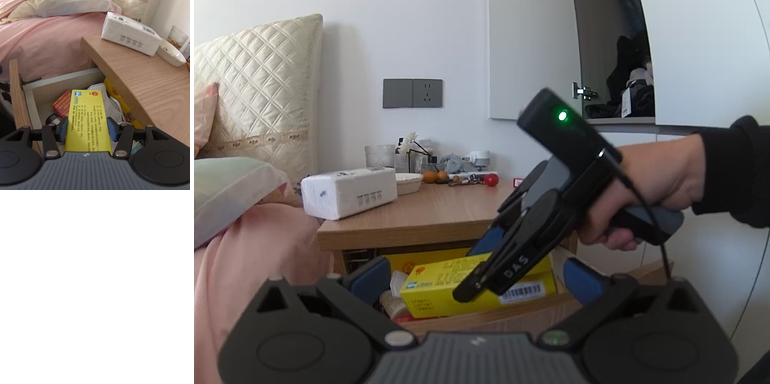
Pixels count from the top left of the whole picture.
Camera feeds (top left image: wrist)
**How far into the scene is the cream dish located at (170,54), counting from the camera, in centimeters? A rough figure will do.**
26cm

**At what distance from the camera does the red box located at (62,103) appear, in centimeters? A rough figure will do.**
26cm

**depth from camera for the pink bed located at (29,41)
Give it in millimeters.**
263mm

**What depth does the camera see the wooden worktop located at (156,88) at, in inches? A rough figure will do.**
8in

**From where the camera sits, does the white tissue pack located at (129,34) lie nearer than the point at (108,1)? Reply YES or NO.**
YES

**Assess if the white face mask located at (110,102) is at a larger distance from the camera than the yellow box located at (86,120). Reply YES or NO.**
YES

